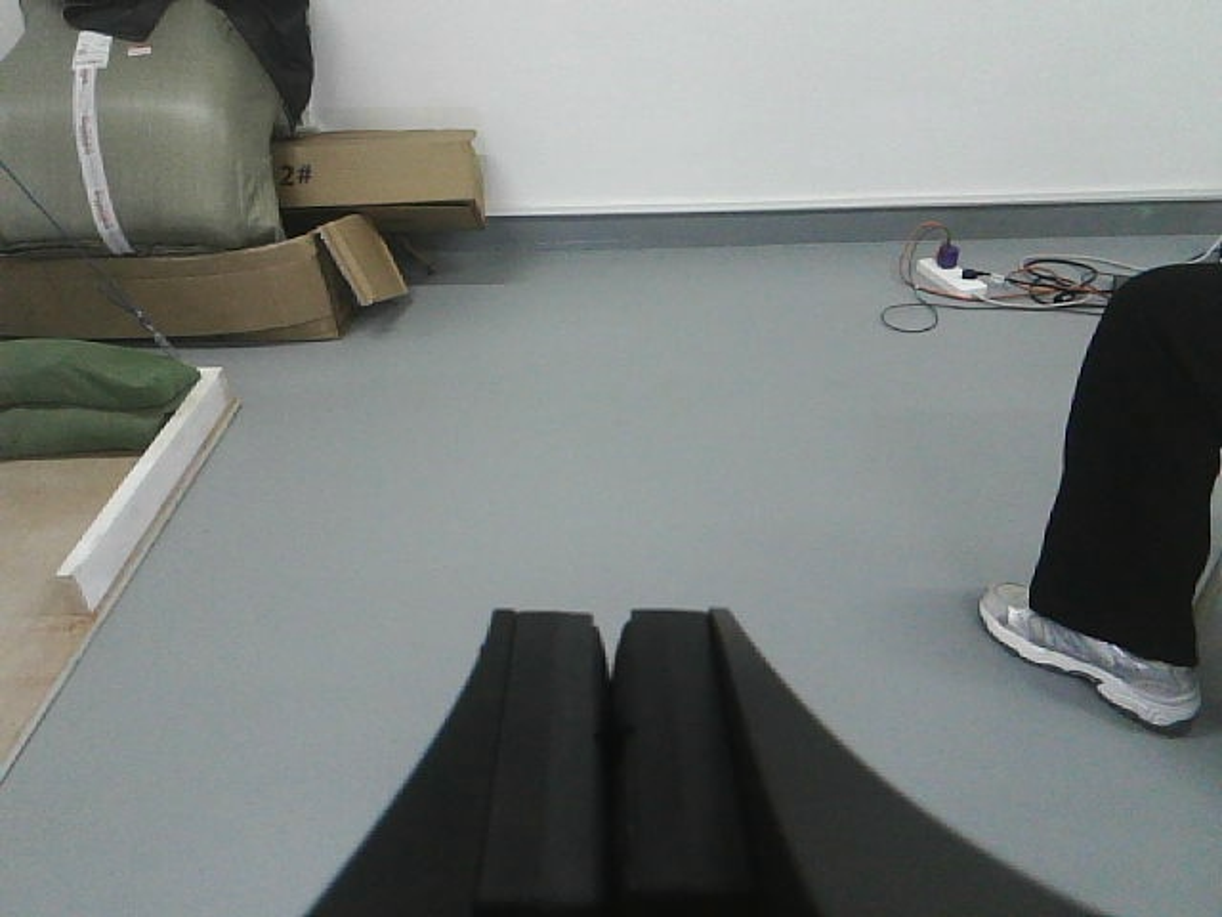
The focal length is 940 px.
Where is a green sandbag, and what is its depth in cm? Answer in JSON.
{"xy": [44, 373], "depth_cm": 176.2}
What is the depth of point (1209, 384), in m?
1.098
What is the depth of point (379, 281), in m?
2.319
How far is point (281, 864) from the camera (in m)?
1.099
